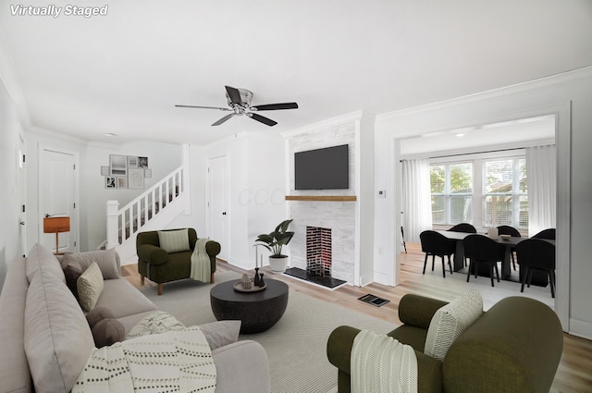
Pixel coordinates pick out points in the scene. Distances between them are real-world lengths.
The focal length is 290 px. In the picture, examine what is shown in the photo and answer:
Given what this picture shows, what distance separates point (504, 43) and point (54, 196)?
23.4 feet

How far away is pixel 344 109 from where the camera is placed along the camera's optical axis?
13.4 feet

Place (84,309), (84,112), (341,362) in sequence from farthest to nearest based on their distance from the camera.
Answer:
(84,112) → (84,309) → (341,362)

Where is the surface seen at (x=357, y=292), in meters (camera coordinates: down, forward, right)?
(1.33, 4.02, 0.85)

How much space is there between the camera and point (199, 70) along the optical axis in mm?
2711

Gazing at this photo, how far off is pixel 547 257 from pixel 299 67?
379 centimetres

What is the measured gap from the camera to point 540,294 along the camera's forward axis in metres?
3.91

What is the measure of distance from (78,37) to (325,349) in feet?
10.4

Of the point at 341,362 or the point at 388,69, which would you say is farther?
the point at 388,69

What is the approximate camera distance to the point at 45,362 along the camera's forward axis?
0.86 meters

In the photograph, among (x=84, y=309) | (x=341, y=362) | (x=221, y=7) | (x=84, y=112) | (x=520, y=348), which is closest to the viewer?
(x=520, y=348)

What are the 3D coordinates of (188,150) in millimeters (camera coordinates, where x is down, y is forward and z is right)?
(-1019, 6418, -2375)

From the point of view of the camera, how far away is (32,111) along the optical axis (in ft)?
13.3

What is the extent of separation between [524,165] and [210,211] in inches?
272

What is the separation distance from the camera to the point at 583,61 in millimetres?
2586

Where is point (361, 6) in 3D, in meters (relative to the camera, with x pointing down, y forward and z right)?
(-1.19, 1.82, 0.41)

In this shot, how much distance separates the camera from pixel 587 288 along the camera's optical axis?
2.79m

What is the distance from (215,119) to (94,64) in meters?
1.91

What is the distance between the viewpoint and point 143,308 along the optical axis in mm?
2410

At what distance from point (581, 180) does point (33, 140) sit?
306 inches

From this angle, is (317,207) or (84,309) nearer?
(84,309)

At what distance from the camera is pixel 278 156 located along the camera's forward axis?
19.0 feet

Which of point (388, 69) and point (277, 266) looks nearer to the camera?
point (388, 69)
